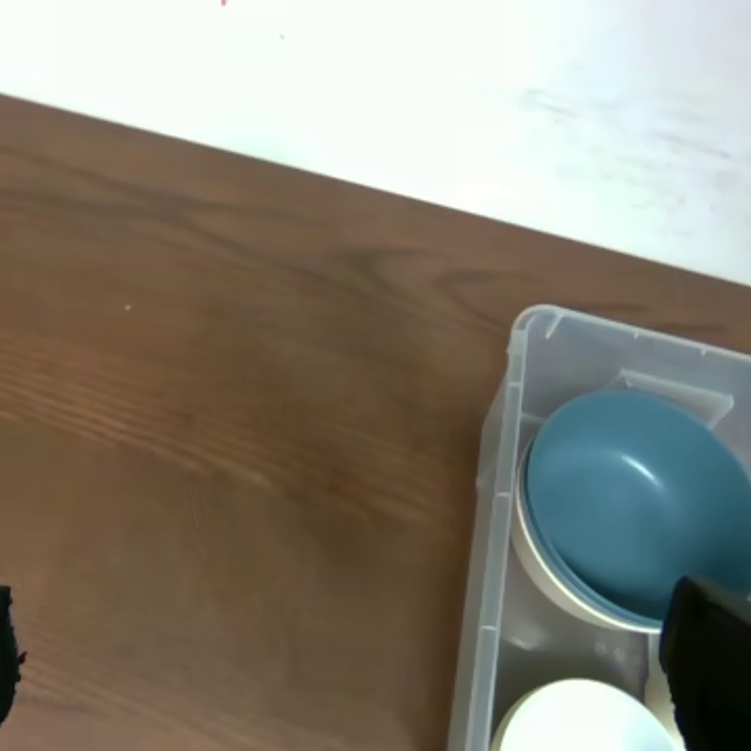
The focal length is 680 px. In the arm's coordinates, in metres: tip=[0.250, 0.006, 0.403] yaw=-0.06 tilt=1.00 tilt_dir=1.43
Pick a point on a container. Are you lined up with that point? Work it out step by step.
Container: pixel (491, 545)
Spot straight below the gripper: (241, 744)
Offset right in the image ≈ 0.138 m
Offset up in the image ≈ 0.103 m
Image right, in the arm's axes = (cos(yaw), sin(yaw)) = (cos(-0.06), sin(-0.06)) = (0.998, -0.060)
Image up, in the arm's axes = (-sin(yaw), cos(yaw)) = (0.060, 0.998)
Move = offset right · image right + offset up · image up = 0.138 · (0.998, -0.060) + 0.103 · (0.060, 0.998) = (0.144, 0.095) m
Goal = tip + move = (0.250, 0.006) + (0.144, 0.095) = (0.394, 0.101) m
Distance to move = √(0.144² + 0.095²) = 0.173 m
Lined up (within 0.02 m)? 0.173 ≥ 0.02, so no
